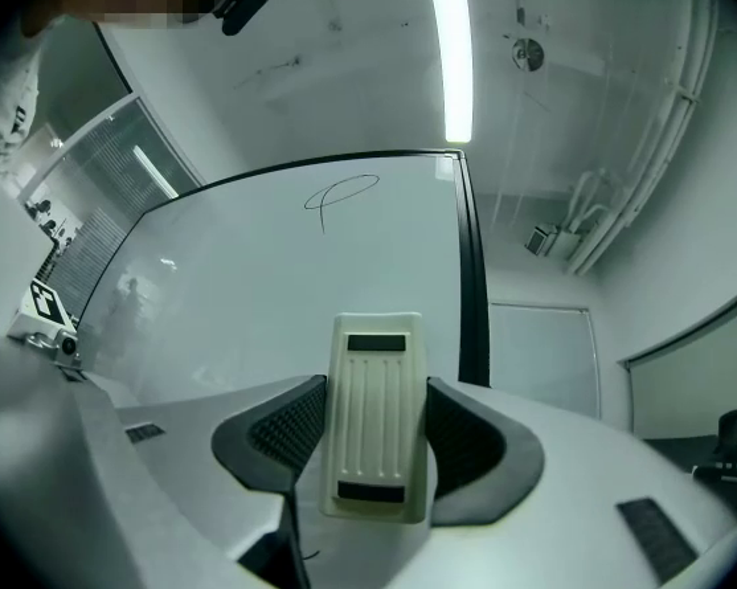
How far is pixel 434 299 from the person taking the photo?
150 millimetres

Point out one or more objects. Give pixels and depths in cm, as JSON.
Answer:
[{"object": "eraser", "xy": [379, 412], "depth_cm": 9.2}]

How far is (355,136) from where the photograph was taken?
1839 mm

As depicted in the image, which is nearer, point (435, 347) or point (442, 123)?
point (435, 347)

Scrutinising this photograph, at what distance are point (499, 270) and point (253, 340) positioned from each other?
2.35 metres

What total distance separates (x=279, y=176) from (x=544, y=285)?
2.51 metres

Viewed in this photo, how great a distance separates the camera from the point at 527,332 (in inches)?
62.95

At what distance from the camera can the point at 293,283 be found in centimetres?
18.6

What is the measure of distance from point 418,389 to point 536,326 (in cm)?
222.7

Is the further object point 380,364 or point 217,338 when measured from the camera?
point 217,338

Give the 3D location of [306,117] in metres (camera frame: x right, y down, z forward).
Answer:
(-0.709, -1.916, 1.679)

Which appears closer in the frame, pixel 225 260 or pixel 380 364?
pixel 380 364

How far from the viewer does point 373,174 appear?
0.25 meters

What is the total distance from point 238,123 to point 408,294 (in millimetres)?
2411

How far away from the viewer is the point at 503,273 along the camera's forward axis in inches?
74.62

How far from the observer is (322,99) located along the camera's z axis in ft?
4.94

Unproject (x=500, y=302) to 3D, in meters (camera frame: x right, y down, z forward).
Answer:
(1.335, 0.095, 1.787)

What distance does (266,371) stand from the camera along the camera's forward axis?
14.9 cm
